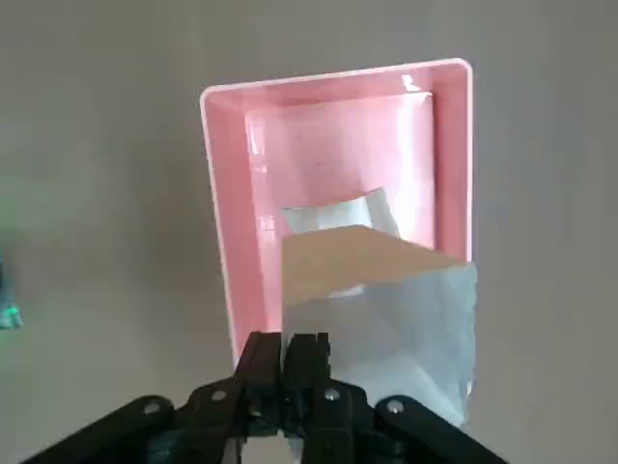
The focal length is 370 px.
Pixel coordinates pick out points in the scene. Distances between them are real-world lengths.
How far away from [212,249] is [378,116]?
0.26 meters

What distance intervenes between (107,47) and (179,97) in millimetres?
104

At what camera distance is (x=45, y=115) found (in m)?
0.47

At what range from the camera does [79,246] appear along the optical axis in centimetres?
50.4

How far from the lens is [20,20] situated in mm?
451

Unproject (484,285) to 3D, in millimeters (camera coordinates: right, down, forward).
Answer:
(205, 59, 442)

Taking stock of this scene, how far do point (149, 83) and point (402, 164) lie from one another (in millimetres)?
316

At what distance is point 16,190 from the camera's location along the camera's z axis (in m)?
0.50

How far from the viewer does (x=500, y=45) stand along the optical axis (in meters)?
0.39

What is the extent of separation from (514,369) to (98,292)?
1.825 feet

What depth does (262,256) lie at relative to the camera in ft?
1.54

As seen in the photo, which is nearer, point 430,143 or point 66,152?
point 430,143

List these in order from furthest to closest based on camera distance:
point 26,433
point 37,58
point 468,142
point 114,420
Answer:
point 26,433
point 37,58
point 468,142
point 114,420

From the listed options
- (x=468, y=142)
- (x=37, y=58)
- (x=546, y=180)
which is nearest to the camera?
(x=468, y=142)

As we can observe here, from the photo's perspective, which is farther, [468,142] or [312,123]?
[312,123]

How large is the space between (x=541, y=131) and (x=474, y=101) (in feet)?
0.26

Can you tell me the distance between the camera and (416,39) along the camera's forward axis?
39.7 cm

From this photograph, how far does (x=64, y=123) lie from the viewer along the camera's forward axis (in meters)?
0.47

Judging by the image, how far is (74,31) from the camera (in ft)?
1.46

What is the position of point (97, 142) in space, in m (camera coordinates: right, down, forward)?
(-0.273, -0.118, 0.470)

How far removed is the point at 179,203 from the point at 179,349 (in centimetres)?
20.4

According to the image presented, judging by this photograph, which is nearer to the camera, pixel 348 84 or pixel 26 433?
pixel 348 84

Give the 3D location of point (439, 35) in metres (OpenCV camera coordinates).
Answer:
(0.136, -0.213, 0.394)
